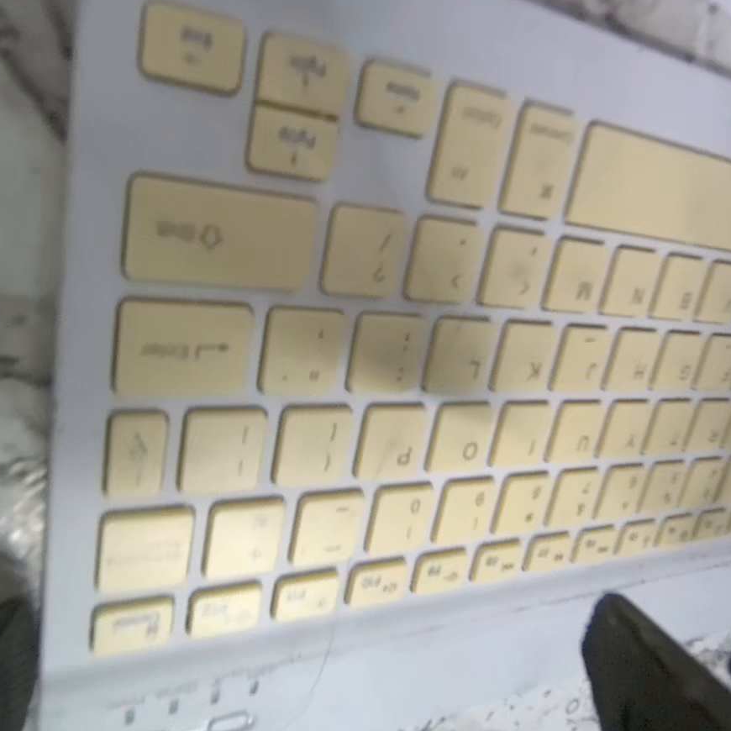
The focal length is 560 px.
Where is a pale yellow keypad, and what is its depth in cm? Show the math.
Pixel: (190, 48)
Endpoints: (140, 35), (244, 56)
Size in pixels = √((244 − 140)² + (56 − 35)²) = 106 px
Actual size ≈ 1.4 cm
Depth = focal length × actual size ÷ size in pixels = 560 × 1.4 ÷ 106 = 7.4 cm
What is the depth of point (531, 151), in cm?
10.4
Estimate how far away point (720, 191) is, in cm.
12.8
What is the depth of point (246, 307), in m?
0.09
